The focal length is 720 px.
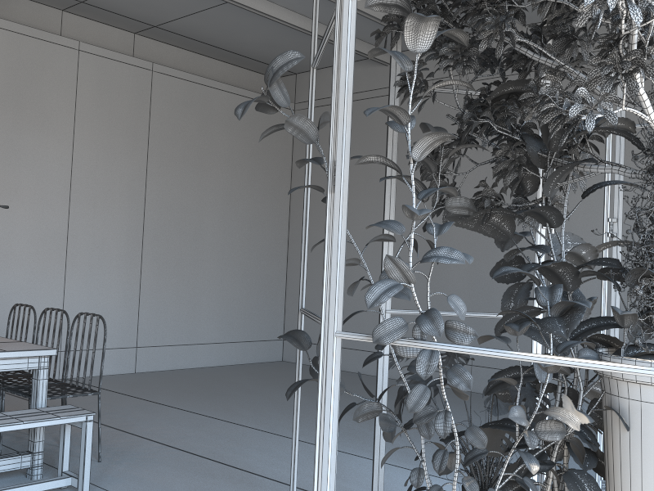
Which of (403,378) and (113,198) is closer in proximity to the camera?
(403,378)

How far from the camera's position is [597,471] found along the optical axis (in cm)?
286

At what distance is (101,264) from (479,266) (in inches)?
177

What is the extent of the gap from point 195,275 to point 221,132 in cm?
199

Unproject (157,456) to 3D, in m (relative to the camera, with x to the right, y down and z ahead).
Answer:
(-1.19, 1.47, 5.09)

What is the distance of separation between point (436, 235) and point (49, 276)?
6.85 m

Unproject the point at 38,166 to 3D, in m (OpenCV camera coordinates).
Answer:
(-3.19, -0.87, 8.03)

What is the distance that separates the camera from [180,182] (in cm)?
943

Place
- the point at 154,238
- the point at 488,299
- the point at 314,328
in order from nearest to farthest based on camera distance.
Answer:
the point at 488,299, the point at 154,238, the point at 314,328

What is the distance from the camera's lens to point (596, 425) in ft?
8.71

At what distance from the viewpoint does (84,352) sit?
8457 mm

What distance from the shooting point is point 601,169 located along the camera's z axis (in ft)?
9.07

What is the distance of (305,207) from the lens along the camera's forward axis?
3.24 meters

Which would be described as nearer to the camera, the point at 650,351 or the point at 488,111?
the point at 650,351

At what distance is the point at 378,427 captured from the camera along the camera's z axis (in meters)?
3.47

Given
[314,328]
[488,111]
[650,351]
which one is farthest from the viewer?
[314,328]

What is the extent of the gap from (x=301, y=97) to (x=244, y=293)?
306 cm

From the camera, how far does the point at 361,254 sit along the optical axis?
8.79ft

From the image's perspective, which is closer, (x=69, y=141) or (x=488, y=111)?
(x=488, y=111)

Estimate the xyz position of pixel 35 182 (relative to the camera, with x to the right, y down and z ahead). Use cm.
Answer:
(-321, -70, 800)

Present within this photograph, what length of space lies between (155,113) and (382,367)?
6553 mm

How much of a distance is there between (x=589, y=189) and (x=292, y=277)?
801 cm

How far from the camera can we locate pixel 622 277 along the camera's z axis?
2596 millimetres
